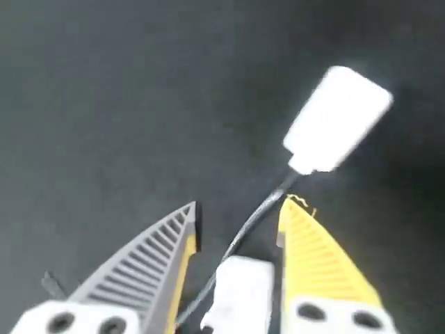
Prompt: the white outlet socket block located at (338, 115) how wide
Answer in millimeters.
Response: Roughly 39 mm.

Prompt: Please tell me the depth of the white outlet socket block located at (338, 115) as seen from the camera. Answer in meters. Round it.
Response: About 0.18 m.

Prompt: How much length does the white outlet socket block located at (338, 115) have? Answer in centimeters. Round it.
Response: It's about 7 cm long.

